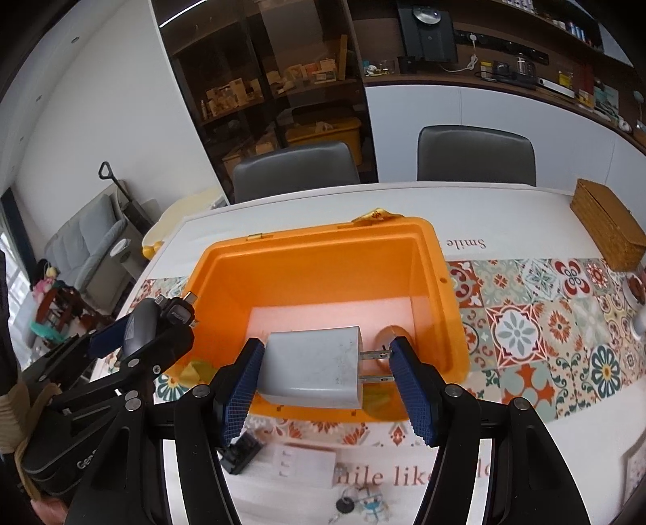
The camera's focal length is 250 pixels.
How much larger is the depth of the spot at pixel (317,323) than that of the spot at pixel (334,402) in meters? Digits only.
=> 0.267
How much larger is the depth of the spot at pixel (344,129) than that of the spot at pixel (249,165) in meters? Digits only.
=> 0.360
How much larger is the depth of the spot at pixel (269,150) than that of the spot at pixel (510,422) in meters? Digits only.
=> 1.128
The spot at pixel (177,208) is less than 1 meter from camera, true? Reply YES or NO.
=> NO
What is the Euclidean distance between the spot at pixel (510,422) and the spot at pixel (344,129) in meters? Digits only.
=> 1.231
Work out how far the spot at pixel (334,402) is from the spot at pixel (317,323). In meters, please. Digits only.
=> 0.268
